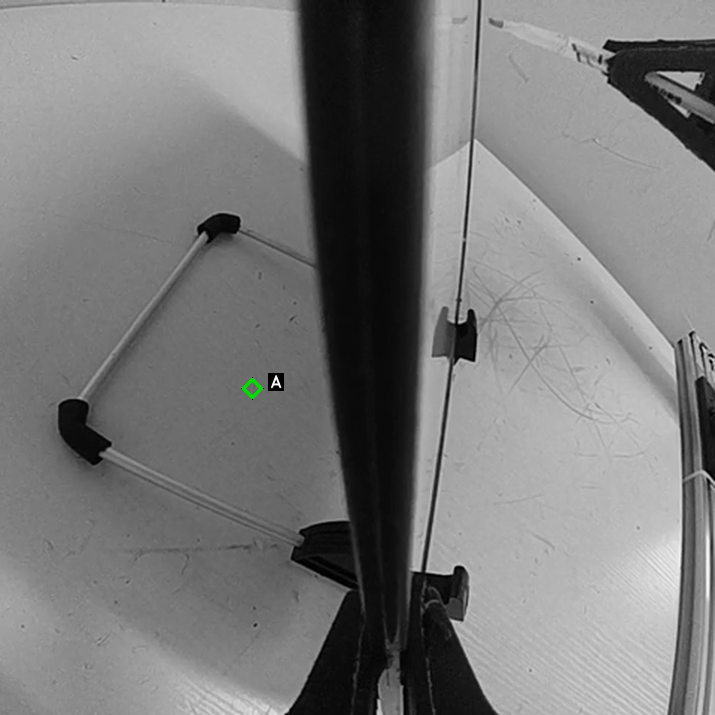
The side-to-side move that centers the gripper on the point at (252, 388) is 6.5 cm to the left.
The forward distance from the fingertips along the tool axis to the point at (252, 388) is 13.0 cm.
